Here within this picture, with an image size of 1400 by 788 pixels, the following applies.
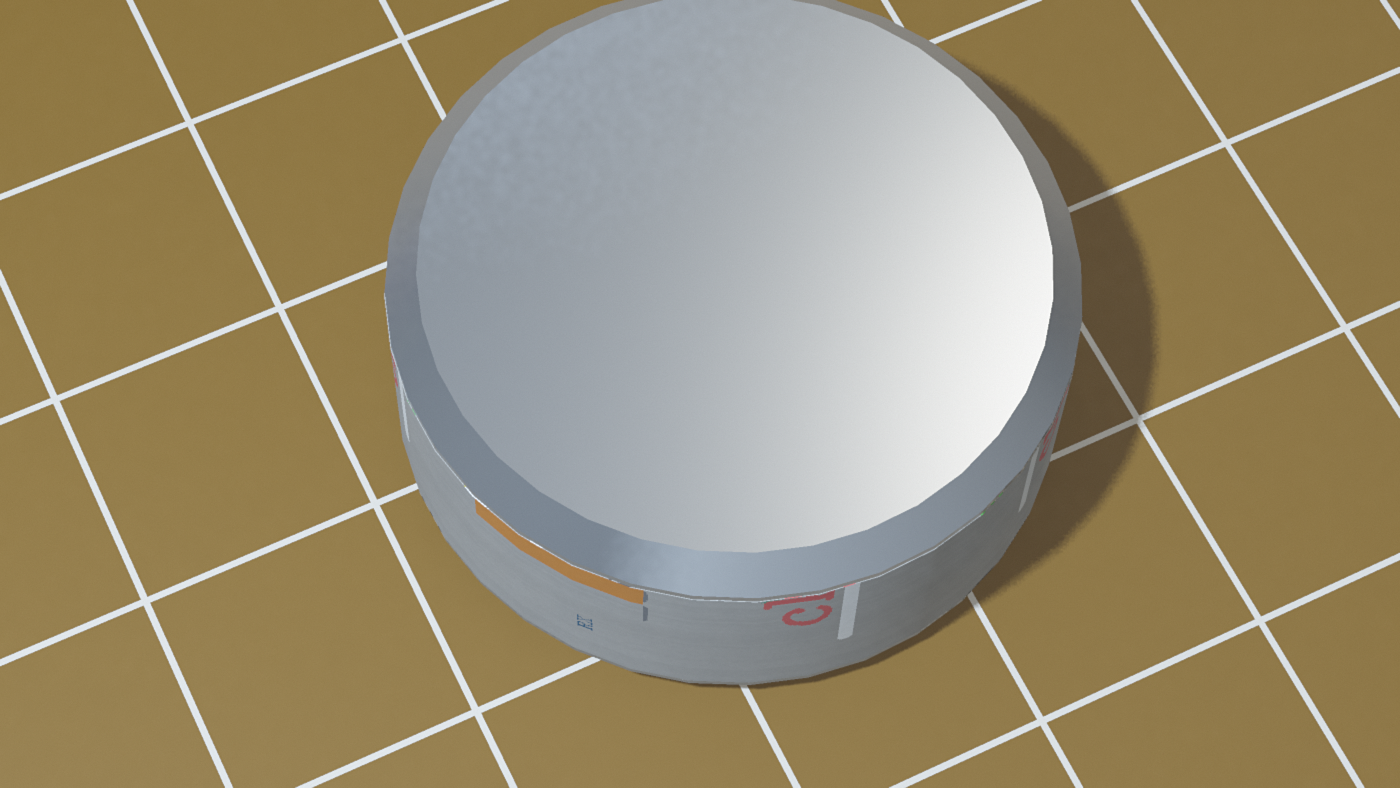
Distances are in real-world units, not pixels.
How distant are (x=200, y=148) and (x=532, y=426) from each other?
0.083 metres

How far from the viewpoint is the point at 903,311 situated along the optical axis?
1.323ft

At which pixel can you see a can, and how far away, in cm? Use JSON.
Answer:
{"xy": [731, 333], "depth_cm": 40.1}

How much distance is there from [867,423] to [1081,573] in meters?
0.046

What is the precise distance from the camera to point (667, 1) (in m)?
0.422

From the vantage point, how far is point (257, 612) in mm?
422

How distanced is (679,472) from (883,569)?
2.6cm

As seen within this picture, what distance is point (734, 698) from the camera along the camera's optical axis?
0.418 m

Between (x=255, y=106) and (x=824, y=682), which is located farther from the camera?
(x=255, y=106)

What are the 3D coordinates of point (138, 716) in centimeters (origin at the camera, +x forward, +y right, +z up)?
(41.5, -6.9, -4.0)

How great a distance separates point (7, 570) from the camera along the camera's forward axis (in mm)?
424

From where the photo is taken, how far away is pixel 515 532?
0.395m

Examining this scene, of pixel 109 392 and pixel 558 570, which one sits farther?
pixel 109 392

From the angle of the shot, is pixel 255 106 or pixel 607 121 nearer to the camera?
pixel 607 121

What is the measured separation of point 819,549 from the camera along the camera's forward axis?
389 millimetres

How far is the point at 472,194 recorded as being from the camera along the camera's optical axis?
0.409m

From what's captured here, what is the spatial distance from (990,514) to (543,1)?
0.358 feet

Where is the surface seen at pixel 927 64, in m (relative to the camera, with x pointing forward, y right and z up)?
(0.419, 0.028, 0.041)
